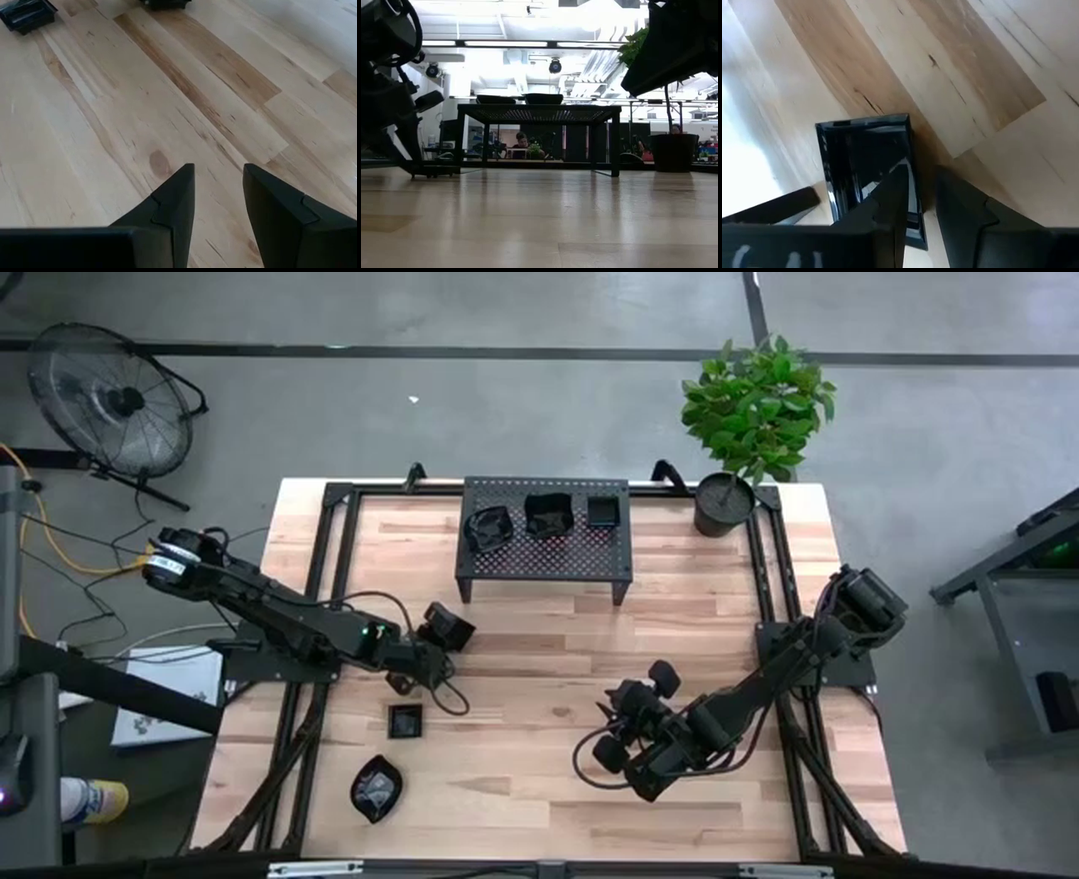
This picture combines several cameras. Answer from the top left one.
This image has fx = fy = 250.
Compared with the jaws, is the small square plate at (23, 12) on the left or the right? -> Left.
Compute the up-down displacement of the small square plate at (23, 12) from the gripper's pointing axis in the gripper's own frame. Round it. -> Roughly 9 centimetres up.
What's the distance from my viewpoint to the small square plate at (23, 12)? Round it. -> That's 32 centimetres.
